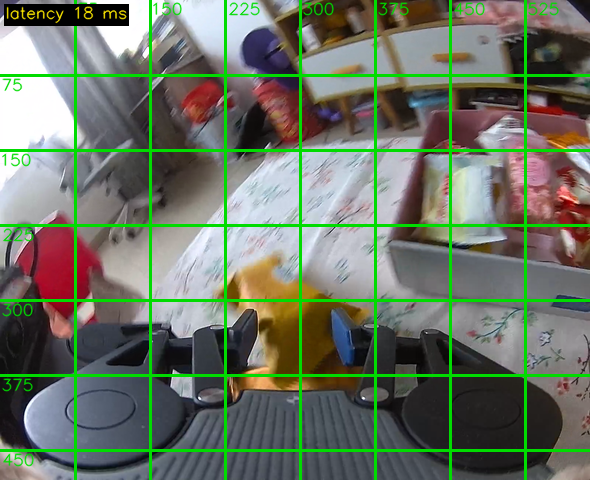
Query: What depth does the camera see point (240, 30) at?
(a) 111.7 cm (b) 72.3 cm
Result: a
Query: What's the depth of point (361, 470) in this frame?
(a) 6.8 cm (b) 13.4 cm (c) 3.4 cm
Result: c
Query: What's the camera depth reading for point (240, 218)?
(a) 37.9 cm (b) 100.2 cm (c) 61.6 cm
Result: a
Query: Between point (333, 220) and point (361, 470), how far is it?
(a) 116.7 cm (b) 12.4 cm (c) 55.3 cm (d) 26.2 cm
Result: d
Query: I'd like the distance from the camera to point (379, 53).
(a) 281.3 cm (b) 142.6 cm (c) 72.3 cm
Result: c
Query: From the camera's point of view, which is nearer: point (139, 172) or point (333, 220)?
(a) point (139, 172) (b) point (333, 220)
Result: b
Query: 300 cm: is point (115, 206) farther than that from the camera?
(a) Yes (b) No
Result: b
